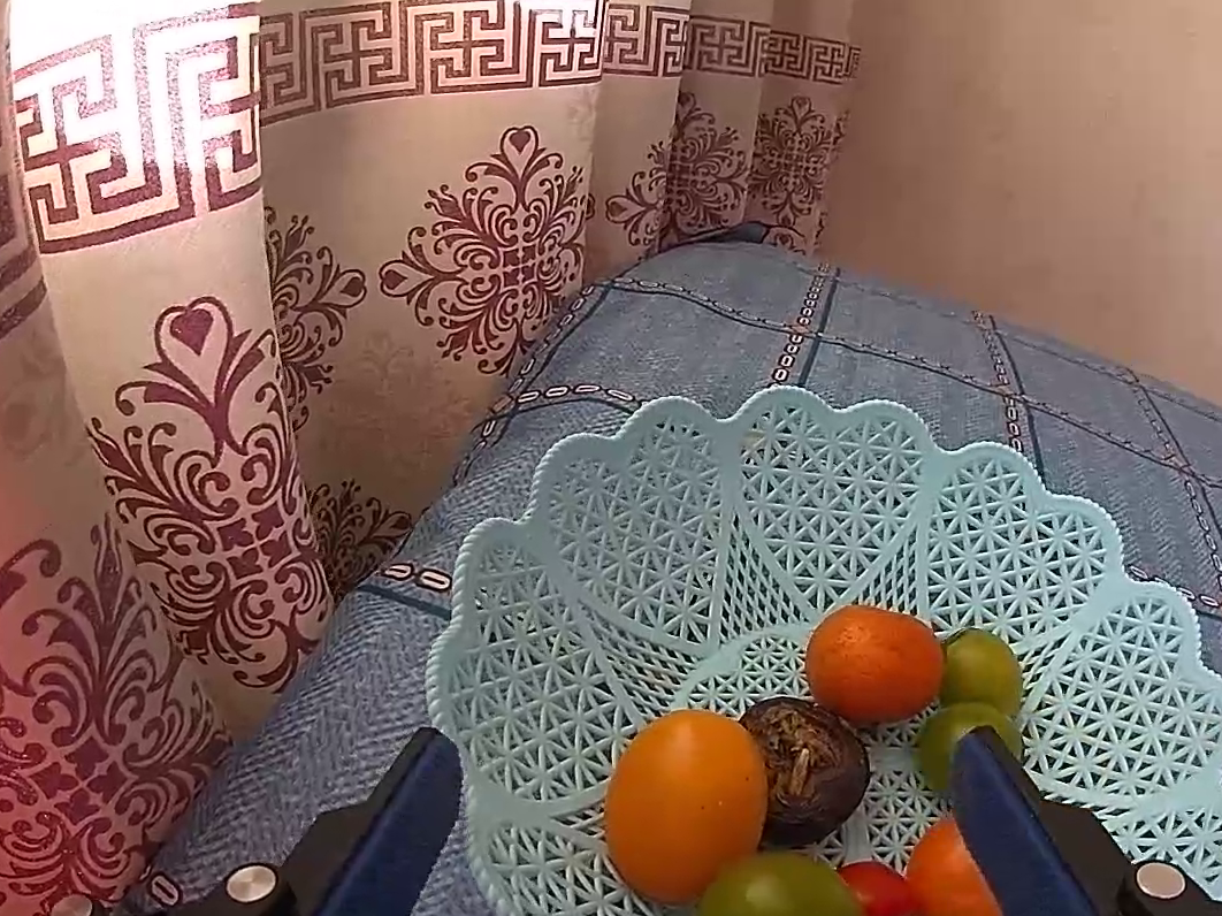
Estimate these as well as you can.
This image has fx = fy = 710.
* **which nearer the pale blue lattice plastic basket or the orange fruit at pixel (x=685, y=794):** The orange fruit
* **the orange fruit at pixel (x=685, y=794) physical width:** 0.03 m
